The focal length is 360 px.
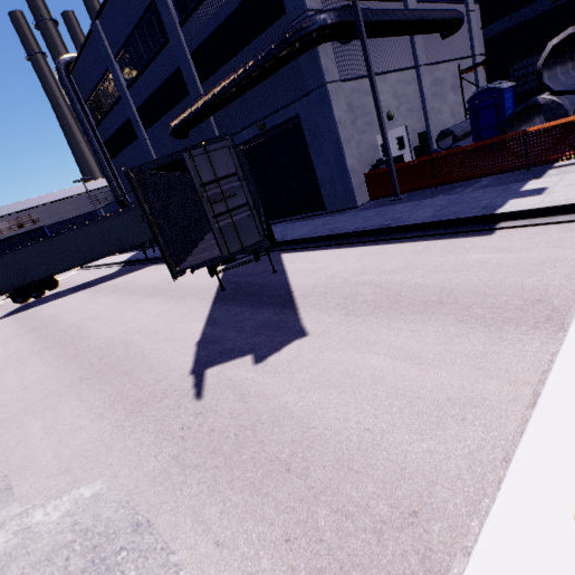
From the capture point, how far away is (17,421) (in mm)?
6874

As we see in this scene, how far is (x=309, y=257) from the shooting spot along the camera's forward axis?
1134 cm

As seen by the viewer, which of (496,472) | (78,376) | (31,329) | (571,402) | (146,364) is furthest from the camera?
(31,329)

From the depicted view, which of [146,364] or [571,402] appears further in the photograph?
[146,364]

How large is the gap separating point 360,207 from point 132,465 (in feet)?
46.0

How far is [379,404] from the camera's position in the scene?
4.15 metres

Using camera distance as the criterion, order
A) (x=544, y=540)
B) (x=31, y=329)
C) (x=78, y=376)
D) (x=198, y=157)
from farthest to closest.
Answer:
(x=31, y=329), (x=78, y=376), (x=198, y=157), (x=544, y=540)

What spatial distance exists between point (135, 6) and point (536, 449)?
2660 centimetres

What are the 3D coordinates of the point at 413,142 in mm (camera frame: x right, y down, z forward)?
(6685, -7698, 19583)

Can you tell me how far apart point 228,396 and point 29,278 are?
24446 millimetres

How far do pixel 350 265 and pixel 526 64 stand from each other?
16.5 metres

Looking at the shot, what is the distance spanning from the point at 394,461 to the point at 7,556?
13.6 ft

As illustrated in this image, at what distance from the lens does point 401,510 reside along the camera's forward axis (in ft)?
9.52

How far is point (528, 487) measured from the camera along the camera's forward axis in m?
2.78

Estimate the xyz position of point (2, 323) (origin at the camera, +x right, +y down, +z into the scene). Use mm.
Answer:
(-16574, 2108, 20097)

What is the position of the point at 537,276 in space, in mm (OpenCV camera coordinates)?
(3902, -161, 5753)

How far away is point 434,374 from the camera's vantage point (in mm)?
4335

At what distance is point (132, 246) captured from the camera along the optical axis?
23.3m

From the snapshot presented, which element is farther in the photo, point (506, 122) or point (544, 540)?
point (506, 122)

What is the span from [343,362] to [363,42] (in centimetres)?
1279

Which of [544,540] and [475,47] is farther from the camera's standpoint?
[475,47]

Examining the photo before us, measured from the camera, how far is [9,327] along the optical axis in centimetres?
1783

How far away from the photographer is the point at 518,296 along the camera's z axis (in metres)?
5.38
